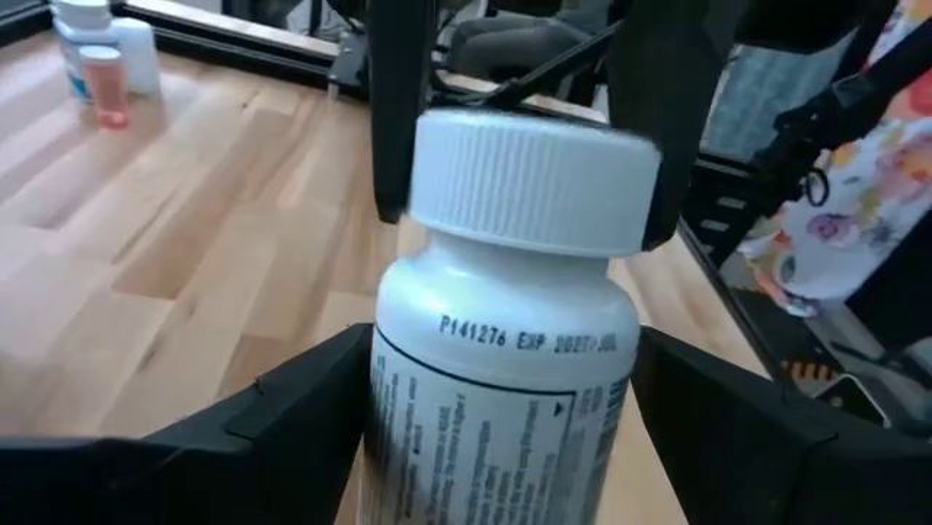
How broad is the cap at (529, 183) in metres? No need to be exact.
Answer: Looks like 0.02 m.
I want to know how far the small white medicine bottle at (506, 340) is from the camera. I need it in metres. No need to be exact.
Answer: That's 0.08 m.
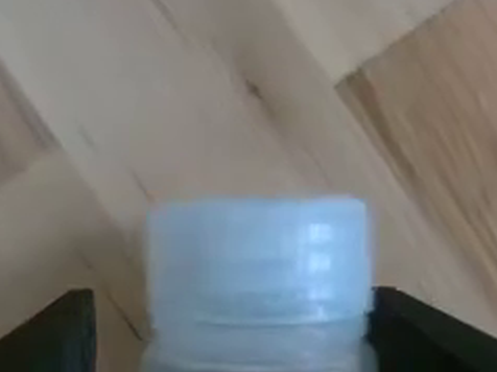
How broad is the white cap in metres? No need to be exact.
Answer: Looks like 0.02 m.
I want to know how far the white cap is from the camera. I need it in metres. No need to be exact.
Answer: That's 0.10 m.
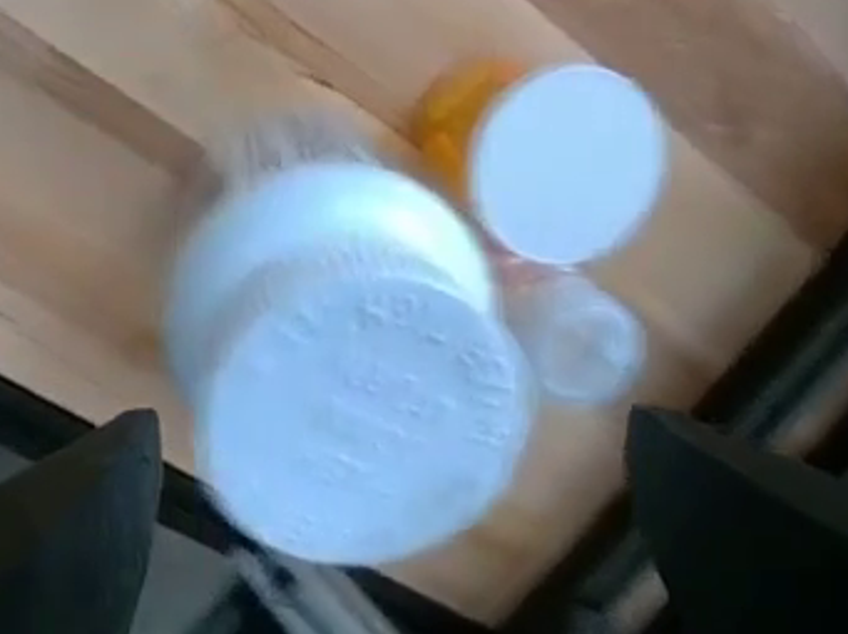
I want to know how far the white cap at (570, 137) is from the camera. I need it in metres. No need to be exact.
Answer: That's 0.18 m.
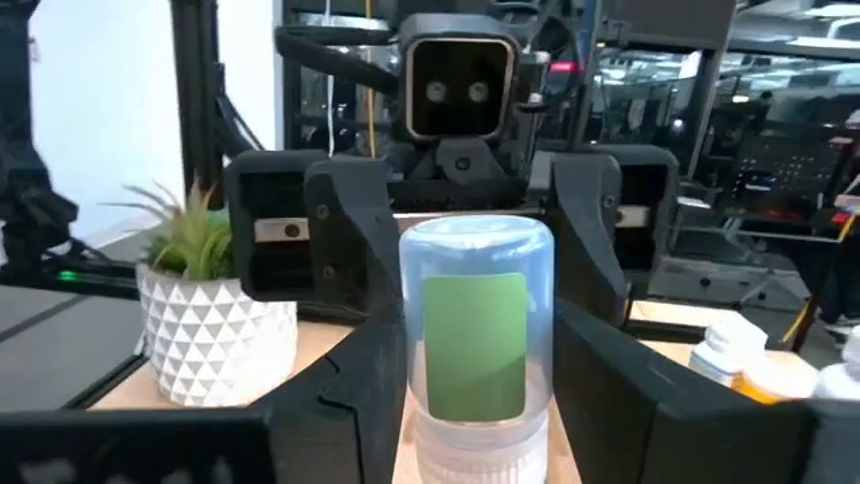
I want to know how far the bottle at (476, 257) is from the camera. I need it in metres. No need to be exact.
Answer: That's 0.09 m.
